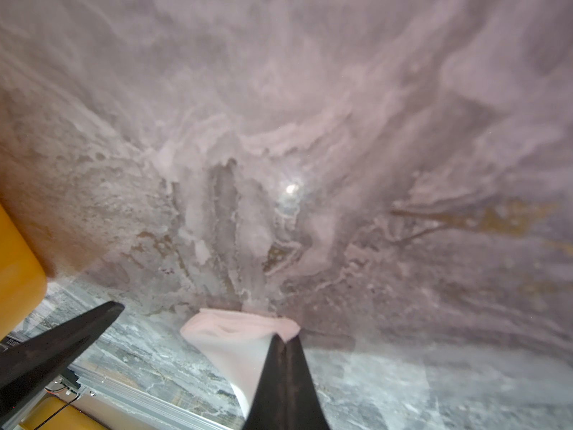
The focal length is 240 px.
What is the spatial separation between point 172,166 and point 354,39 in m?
0.053

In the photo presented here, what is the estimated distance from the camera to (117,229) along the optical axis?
0.094 meters

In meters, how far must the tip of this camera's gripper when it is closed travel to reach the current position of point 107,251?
0.087

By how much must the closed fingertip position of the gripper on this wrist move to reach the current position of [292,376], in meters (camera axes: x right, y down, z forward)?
(0.003, -0.004, -0.022)

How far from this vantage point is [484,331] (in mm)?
64

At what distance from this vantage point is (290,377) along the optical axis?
73mm

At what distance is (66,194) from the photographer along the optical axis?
9.2 centimetres

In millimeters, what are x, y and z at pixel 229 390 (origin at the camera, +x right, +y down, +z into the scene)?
(-38, 107, 159)

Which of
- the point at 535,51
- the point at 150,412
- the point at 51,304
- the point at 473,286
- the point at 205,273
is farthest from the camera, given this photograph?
the point at 150,412

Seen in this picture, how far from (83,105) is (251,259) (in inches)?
2.46

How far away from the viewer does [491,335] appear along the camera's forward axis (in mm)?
64

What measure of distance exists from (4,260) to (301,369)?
5.94 inches

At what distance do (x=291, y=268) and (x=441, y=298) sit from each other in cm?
4.0

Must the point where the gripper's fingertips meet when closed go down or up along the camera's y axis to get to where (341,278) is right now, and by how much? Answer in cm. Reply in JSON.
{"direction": "up", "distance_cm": 3.2}

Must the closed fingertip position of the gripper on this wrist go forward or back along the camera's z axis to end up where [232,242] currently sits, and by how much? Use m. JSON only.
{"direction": "back", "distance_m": 0.020}

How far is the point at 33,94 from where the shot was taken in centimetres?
6.8

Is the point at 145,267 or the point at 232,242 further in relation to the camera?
the point at 145,267

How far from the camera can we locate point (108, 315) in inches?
4.38

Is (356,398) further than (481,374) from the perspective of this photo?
Yes

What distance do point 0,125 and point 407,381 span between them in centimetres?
16.7

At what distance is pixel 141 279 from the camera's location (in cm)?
11.2

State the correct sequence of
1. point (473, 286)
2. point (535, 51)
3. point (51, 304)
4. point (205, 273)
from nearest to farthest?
point (535, 51)
point (473, 286)
point (205, 273)
point (51, 304)

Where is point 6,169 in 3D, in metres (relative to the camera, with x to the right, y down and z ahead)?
(-0.115, -0.017, 0.096)

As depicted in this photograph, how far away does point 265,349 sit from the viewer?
97mm

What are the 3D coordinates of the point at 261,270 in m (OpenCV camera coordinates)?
(-0.008, 0.017, 0.079)

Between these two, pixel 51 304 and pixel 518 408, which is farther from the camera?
pixel 51 304
